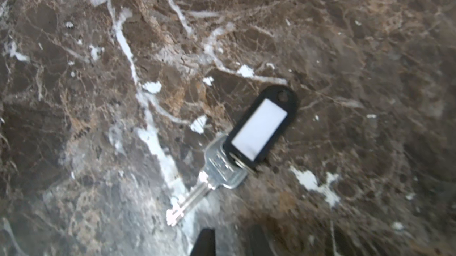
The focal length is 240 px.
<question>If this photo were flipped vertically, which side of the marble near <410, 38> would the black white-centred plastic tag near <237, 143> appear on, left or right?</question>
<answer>Left</answer>
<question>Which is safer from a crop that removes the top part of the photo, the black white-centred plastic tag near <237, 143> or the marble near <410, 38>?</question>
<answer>The black white-centred plastic tag</answer>
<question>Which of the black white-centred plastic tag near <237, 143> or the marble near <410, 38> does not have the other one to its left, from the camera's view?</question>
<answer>The black white-centred plastic tag</answer>
